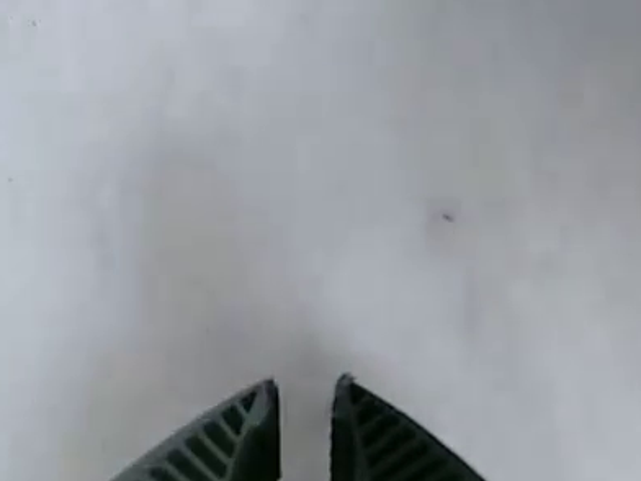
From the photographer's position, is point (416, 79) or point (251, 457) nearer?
point (251, 457)

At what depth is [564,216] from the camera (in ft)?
0.41

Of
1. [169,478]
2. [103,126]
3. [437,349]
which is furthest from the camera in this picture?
[103,126]

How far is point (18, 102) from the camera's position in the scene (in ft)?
0.62

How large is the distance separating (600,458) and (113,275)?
109 millimetres

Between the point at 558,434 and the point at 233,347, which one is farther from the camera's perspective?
the point at 233,347

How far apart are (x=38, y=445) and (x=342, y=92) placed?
0.355 feet

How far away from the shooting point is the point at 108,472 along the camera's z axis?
0.535 ft

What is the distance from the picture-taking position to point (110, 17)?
0.18 metres

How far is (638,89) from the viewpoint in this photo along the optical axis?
12.3cm

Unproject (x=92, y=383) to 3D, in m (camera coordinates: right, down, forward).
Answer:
(-0.052, 0.033, 0.168)

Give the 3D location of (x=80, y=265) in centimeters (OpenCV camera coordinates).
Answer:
(-5.6, 0.6, 17.3)

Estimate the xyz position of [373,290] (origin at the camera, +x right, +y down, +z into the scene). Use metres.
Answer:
(0.010, 0.009, 0.140)

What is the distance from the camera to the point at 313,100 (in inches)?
5.92

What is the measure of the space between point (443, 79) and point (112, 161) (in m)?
0.08

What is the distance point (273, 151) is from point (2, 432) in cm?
9.8

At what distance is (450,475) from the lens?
101mm

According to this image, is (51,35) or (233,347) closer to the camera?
(233,347)

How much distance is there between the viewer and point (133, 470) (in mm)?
108

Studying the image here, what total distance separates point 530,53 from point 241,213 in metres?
0.06

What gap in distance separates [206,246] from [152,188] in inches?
0.79

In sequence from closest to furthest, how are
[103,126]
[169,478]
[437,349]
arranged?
1. [169,478]
2. [437,349]
3. [103,126]

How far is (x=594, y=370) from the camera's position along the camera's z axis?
120mm
